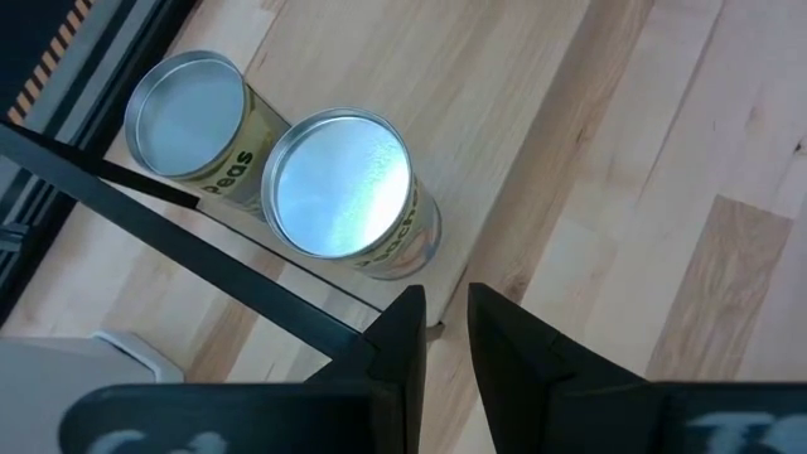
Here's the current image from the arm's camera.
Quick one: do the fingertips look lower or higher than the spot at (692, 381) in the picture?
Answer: Higher
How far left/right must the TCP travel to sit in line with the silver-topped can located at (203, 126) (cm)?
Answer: Left: 11.0 centimeters
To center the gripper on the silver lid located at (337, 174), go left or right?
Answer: Left
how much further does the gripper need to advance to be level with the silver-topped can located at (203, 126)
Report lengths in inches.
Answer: Approx. 4.2 inches
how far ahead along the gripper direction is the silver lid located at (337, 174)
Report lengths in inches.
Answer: Approx. 3.1 inches
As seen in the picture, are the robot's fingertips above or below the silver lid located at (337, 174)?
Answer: Below
